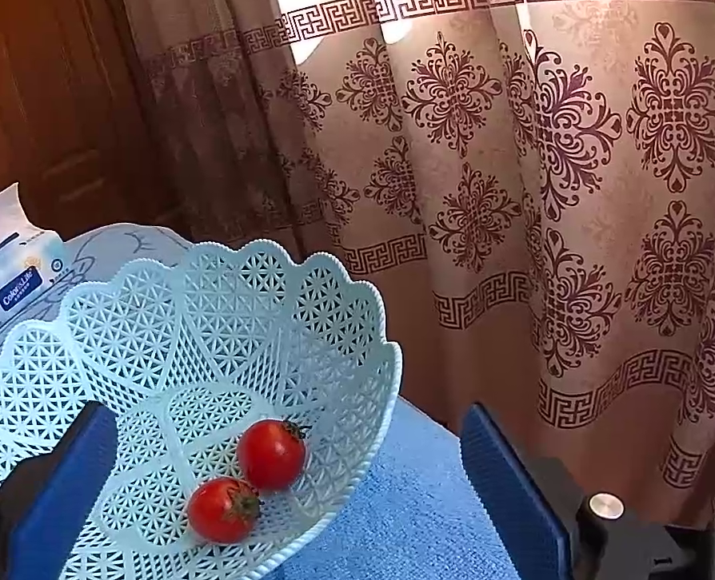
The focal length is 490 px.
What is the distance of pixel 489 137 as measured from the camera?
0.573m

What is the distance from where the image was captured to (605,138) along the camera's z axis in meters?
0.325

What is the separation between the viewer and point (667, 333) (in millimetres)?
452

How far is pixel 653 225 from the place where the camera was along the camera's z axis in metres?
0.397

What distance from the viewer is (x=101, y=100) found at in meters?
1.171

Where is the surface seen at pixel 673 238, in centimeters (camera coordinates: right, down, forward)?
(30.9, -4.6, 40.2)

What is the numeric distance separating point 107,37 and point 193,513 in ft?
4.555

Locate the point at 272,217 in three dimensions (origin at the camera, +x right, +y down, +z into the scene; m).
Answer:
(-0.189, -0.162, 1.081)

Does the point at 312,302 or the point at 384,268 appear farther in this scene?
the point at 384,268

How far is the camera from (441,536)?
0.163m

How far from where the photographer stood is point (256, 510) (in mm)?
169

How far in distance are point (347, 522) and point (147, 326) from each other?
0.167 meters

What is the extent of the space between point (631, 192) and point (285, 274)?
29.8cm

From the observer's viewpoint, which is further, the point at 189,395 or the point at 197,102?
the point at 197,102

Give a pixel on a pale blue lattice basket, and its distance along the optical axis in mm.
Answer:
[161, 311], 273 mm

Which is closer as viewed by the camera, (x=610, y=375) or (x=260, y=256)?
(x=260, y=256)

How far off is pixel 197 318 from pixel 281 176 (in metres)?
0.824

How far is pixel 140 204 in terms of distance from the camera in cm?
132.2
